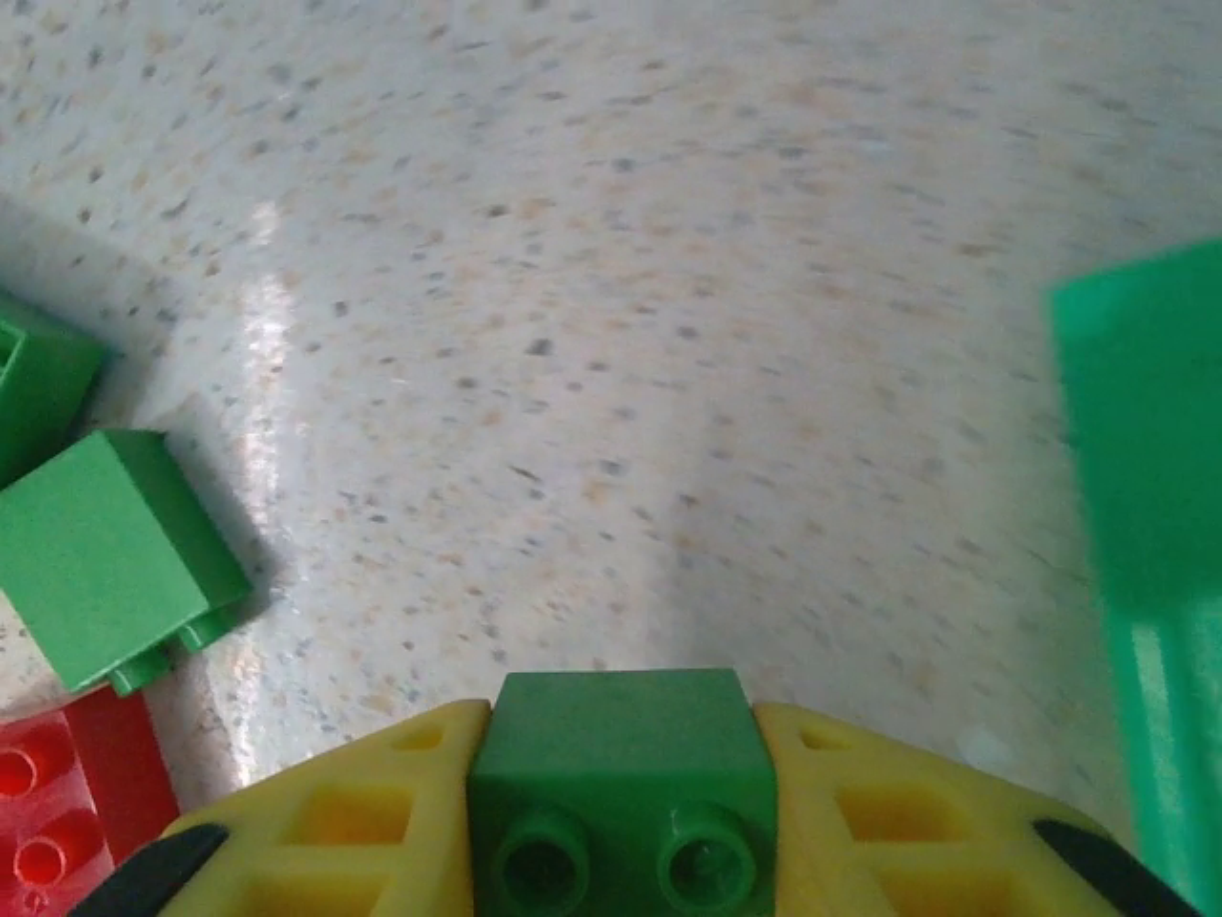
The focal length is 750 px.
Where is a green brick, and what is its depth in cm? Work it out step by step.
Location: (117, 564)
Opposite edges: (50, 462), (164, 643)
Apparent size = √((164 − 50)² + (643 − 462)²) = 214 px
Real size ≈ 3.8 cm
Distance from the camera = focal length × real size ÷ apparent size = 750 × 3.8 ÷ 214 = 13.3 cm
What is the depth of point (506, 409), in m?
0.146
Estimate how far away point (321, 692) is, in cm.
14.8
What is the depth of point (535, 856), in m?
0.076
